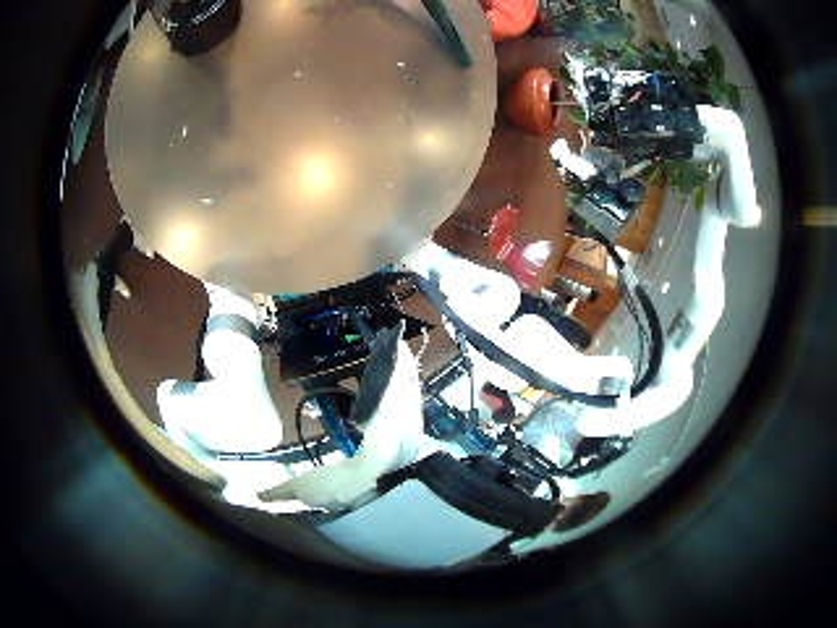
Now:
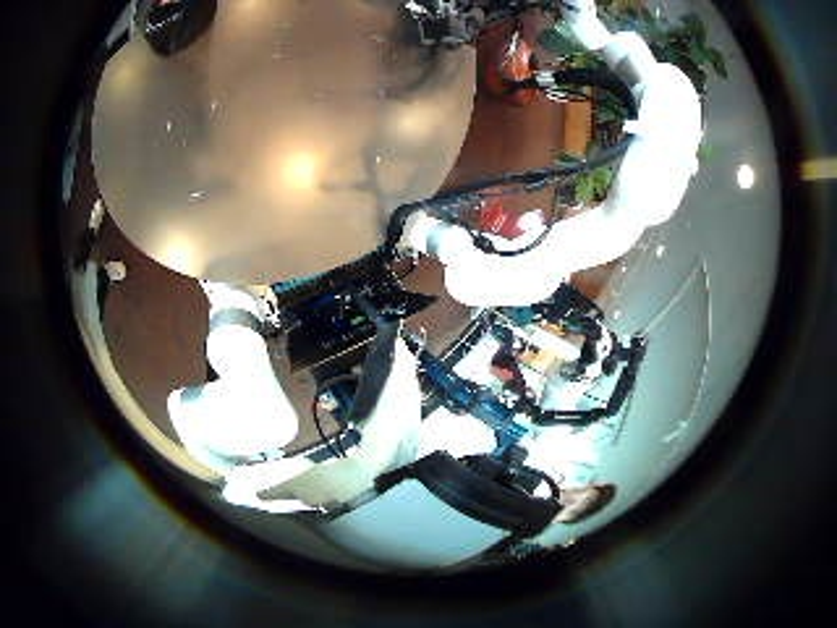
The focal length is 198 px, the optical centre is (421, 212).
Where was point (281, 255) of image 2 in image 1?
[286, 264]
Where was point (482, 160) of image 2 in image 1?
[497, 183]
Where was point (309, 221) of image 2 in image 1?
[319, 235]
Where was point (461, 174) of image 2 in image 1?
[476, 194]
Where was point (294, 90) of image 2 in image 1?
[318, 102]
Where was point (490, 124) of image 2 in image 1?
[506, 150]
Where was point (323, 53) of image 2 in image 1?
[350, 68]
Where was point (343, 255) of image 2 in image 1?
[348, 271]
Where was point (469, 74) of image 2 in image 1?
[492, 102]
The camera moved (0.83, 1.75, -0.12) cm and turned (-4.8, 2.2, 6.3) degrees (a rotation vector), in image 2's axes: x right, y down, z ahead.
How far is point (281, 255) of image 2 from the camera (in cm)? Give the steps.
Match in image 1: (286, 264)
Lens distortion: too large to triangulate
Depth ≈ 28.7 cm
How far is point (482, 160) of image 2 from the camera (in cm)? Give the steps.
Match in image 1: (497, 183)
Lens distortion: small
Without the rotation = (497, 183) rotated by (4.8, -2.2, -6.3) degrees = (485, 159)
Parallax in x = 485 − 482 = 3 px, too small to triangulate
Depth ≈ 205.4 cm
